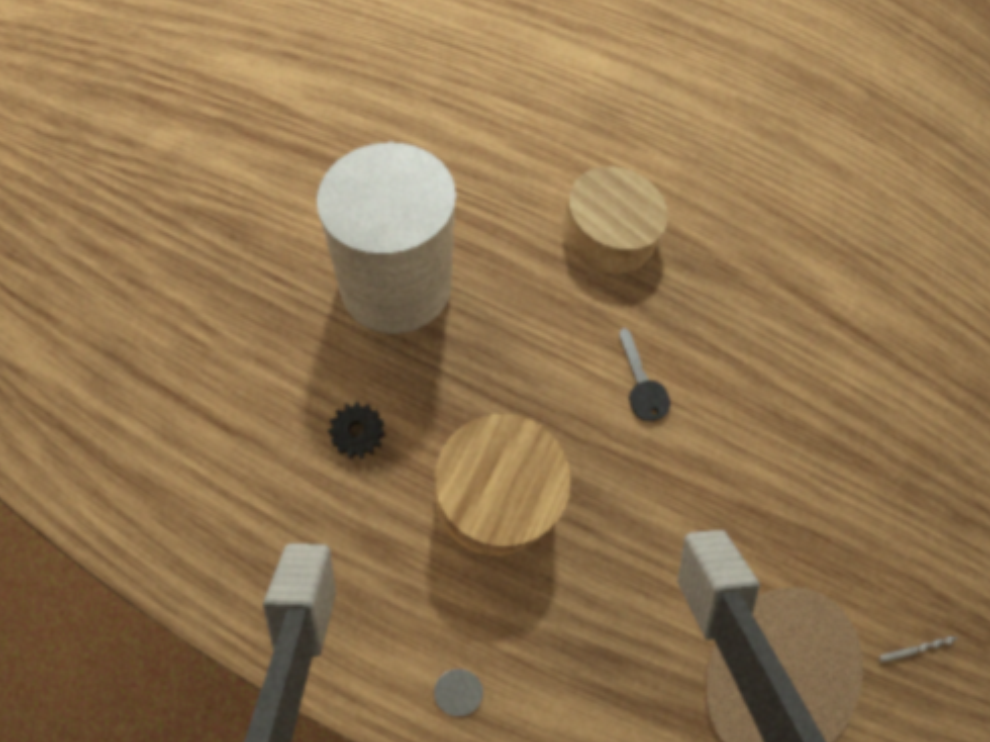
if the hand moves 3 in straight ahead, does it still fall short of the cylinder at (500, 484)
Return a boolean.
true

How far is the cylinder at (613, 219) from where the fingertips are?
Roughly 10.0 in.

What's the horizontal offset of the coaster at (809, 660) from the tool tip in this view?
That's 6.5 in to the right.

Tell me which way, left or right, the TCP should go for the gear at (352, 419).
Looks like left.

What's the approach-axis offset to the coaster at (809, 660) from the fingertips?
4.3 in ahead.

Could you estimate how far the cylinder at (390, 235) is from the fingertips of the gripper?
6.9 in, roughly.

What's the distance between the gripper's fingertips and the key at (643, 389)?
8.6 in.

